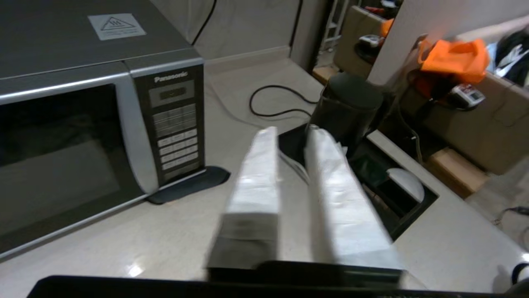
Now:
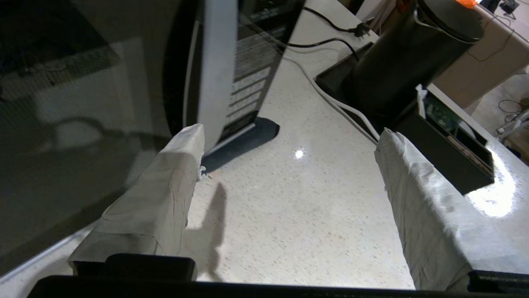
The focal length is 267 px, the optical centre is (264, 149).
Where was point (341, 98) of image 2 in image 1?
[295, 154]
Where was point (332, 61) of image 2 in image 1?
[293, 127]
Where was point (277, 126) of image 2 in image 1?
[229, 172]
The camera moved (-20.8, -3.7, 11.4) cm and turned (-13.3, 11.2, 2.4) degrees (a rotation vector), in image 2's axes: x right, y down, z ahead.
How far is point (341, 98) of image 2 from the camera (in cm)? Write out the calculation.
In image 1: (295, 154)
Lens distortion: small
Corrected for the turn = (295, 154) rotated by (13.3, -11.2, -2.4) degrees = (241, 91)
Shift in x = 241 - 341 = -100 px
Pixels from centre = 241 - 264 = -23 px
Depth = (focal length * move right - pixels from centre * move ahead) / shift = (267 * (-20.8) - (-23) * 11.4) / (-100) = (-5553.6 - (-262.2)) / (-100) = -5291.4 / (-100) = 52.9 cm
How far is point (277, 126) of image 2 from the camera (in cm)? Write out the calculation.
In image 1: (229, 172)
Lens distortion: small
Corrected for the turn = (229, 172) rotated by (13.3, -11.2, -2.4) degrees = (173, 112)
Shift in x = 173 - 277 = -104 px
Pixels from centre = 173 - 264 = -91 px
Depth = (focal length * move right - pixels from centre * move ahead) / shift = (267 * (-20.8) - (-91) * 11.4) / (-104) = (-5553.6 - (-1037.4)) / (-104) = -4516.2 / (-104) = 43.4 cm
